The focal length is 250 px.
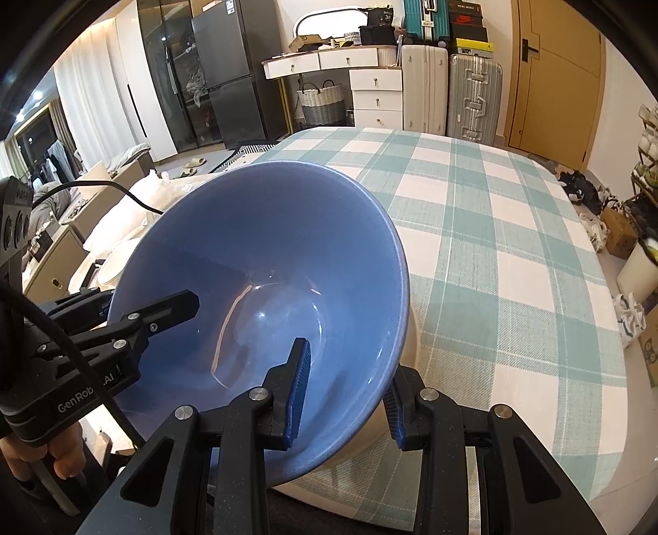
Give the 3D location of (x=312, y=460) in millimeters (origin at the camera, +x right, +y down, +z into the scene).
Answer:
(-8, 56, 66)

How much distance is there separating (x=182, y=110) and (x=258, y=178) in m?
3.421

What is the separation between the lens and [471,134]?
59.79 inches

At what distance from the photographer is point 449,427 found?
60mm

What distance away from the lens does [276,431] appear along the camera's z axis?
64 millimetres

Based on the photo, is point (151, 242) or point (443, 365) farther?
point (443, 365)

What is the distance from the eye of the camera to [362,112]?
5.744ft

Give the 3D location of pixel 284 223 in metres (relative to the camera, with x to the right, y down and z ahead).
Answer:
(-0.040, -0.046, 0.178)

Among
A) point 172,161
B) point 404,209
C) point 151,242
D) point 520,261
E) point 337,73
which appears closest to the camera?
point 151,242

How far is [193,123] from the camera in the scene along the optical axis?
2.274 m

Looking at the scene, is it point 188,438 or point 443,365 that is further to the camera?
point 443,365

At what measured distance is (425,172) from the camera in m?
0.434

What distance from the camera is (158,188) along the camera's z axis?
25.65 inches

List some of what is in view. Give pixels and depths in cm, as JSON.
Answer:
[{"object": "large blue bowl", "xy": [263, 255], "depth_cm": 19.5}, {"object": "cream bowl", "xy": [354, 449], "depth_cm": 16.7}]

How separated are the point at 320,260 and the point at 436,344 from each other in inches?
5.47

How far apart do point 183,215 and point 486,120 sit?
2118 millimetres

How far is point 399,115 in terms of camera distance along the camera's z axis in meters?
1.652

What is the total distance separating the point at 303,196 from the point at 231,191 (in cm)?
5.8
